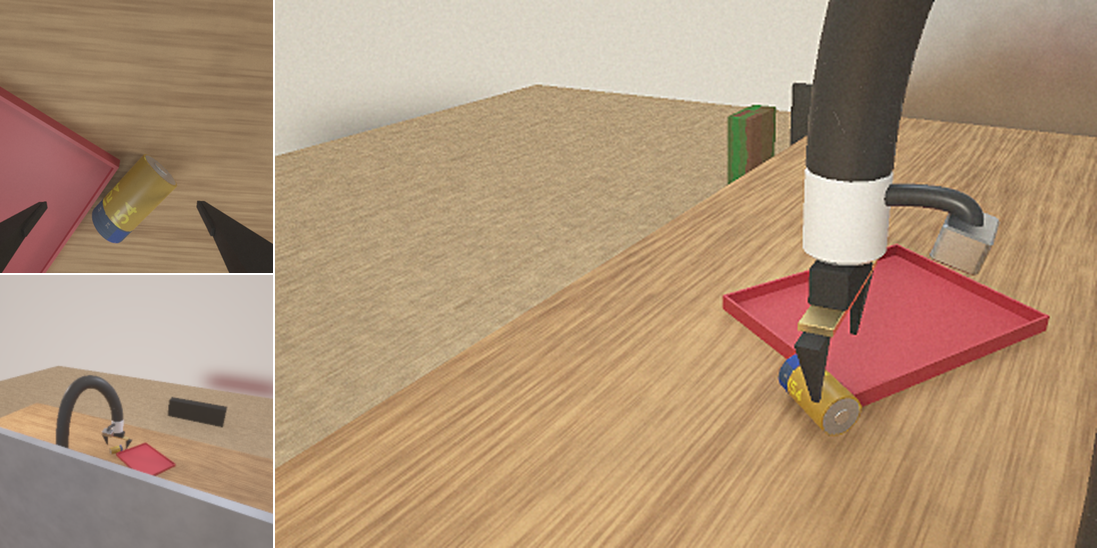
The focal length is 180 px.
In this picture, how far from the camera is the spot at pixel column 166, row 5? -> 123 millimeters
In this picture, how far from the camera is the spot at pixel column 103, row 213? -> 130 millimeters
In this picture, how far from the camera is the battery at pixel column 132, row 199? -> 122 millimeters
In this picture, how far from the camera is the spot at pixel column 5, row 216? -> 157 millimeters
In this picture, how far from the camera is the spot at pixel column 99, row 49? -> 129 millimeters
In this picture, how far from the camera is the spot at pixel column 41, row 1? -> 121 millimeters
